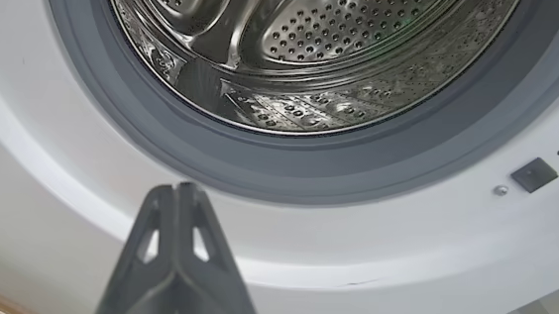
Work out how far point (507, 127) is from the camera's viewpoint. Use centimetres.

Roughly 35.7 cm from the viewpoint.

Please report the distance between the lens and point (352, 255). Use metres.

Somewhere near 0.433 m.

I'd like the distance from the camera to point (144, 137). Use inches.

Somewhere near 14.7 in.

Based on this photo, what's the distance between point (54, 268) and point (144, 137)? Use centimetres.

Roughly 18.0 cm in a straight line.

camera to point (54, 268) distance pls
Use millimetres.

The camera is 441 mm from point (54, 268).

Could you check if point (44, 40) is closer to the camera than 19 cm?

no

